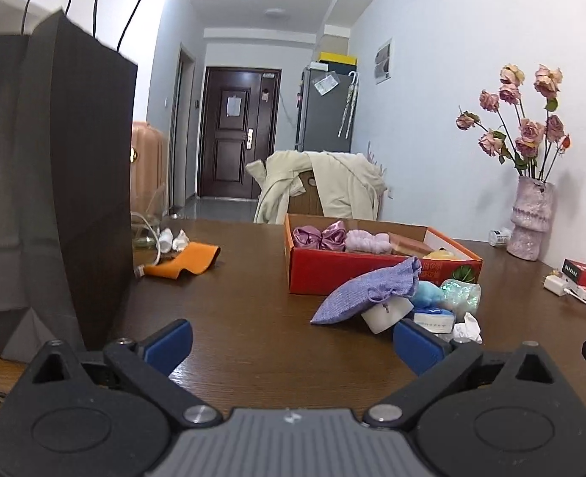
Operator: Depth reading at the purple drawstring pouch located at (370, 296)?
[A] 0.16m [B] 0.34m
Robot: B
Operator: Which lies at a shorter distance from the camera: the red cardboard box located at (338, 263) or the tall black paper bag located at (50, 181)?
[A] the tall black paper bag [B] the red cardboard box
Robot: A
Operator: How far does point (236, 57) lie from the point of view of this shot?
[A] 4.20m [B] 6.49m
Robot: A
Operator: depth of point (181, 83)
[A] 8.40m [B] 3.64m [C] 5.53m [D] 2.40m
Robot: B
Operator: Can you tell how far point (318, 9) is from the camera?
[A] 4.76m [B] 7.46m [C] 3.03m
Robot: C
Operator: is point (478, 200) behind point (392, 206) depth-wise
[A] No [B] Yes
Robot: A
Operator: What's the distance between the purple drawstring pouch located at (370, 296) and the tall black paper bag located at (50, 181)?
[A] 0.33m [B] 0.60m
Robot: A
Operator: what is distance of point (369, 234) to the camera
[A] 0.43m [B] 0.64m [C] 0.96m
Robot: B
